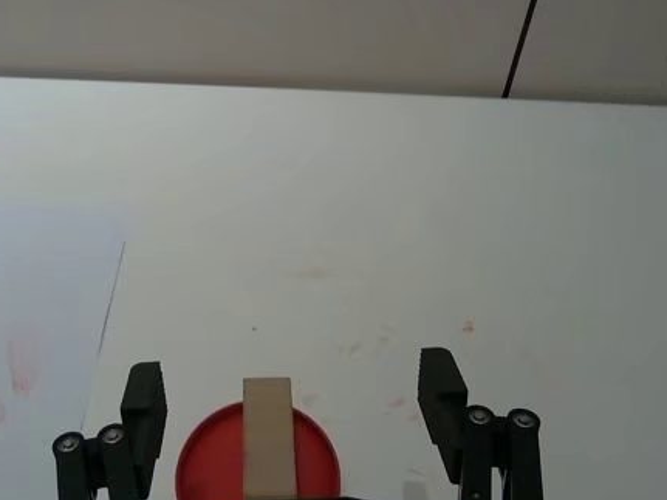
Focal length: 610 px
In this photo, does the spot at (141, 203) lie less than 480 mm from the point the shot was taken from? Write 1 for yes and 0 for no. 1
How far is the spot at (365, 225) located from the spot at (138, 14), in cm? About 22 cm
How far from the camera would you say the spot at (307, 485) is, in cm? About 25 cm
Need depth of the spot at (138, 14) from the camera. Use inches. About 16 in
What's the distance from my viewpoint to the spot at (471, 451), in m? About 0.15 m
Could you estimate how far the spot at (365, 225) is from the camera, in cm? About 36 cm
